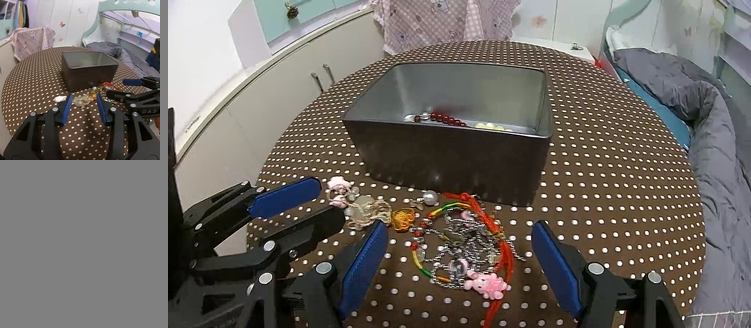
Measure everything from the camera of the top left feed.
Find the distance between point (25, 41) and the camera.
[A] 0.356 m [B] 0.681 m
[B]
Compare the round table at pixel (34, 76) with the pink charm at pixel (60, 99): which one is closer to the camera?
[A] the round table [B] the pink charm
[B]
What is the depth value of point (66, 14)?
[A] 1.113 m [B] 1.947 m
[A]
